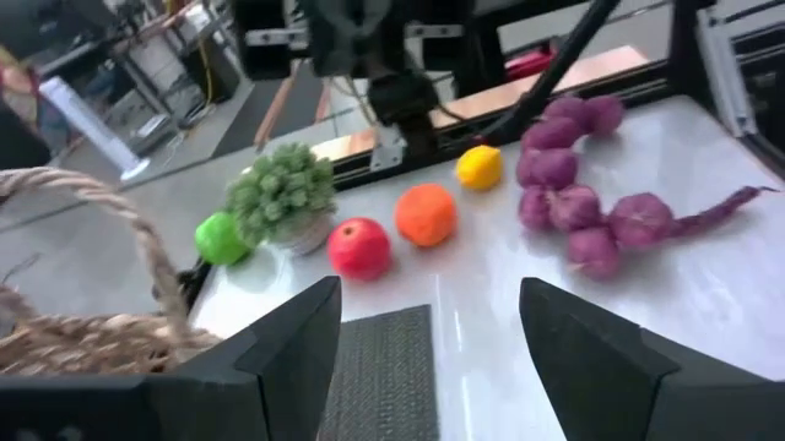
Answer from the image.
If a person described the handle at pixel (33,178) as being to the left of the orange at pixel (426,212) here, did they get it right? Yes.
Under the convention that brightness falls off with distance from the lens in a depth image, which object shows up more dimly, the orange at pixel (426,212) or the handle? The orange.
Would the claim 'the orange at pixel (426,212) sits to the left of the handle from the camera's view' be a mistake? Yes.
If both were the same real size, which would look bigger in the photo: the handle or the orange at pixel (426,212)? The handle.
